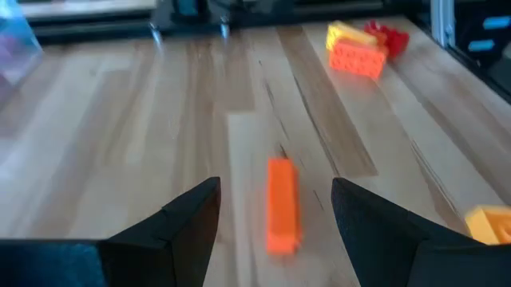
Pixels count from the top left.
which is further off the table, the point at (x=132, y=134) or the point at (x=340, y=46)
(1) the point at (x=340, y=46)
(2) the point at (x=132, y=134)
(1)
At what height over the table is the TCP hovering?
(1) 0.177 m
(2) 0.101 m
(2)
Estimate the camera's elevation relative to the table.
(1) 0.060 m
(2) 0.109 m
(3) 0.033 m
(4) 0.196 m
(4)
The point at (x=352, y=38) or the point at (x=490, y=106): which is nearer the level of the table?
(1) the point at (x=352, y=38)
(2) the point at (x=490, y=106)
(2)
